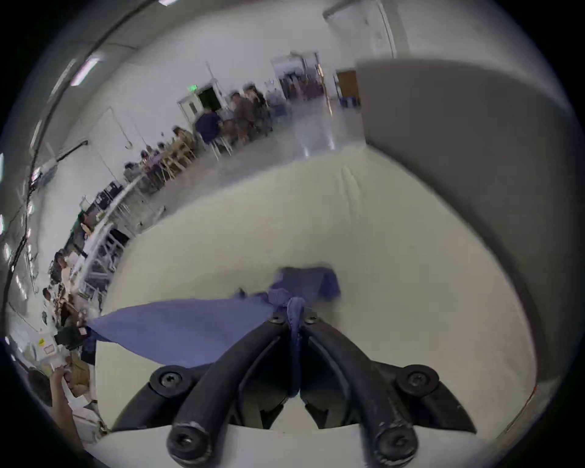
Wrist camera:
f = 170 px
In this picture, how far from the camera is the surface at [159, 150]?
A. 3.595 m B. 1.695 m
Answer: A. 3.595 m
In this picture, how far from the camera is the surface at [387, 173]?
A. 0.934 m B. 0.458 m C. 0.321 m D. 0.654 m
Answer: D. 0.654 m
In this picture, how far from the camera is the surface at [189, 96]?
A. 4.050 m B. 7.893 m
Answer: A. 4.050 m
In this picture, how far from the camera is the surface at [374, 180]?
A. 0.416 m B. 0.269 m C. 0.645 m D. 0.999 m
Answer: C. 0.645 m
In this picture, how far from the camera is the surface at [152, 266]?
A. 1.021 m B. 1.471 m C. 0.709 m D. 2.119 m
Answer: C. 0.709 m
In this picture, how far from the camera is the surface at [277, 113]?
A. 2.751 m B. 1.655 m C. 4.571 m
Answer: C. 4.571 m
